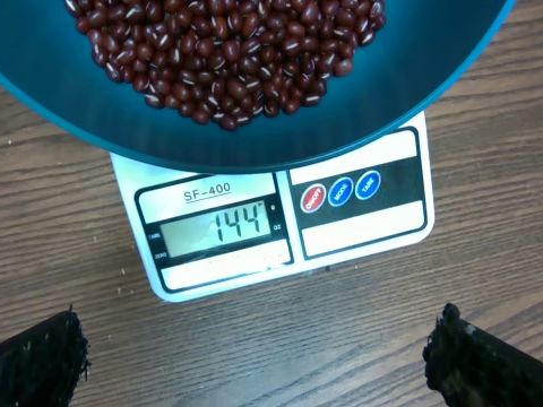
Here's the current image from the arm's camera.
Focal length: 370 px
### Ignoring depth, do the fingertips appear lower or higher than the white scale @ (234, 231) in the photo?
lower

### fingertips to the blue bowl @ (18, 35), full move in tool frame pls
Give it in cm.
left 7.3 / up 7.0 / forward 4.9

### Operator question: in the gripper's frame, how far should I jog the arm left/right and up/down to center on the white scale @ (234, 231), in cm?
left 1.5 / down 2.1

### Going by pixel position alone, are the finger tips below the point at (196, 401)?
no

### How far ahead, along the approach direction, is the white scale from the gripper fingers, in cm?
8.9

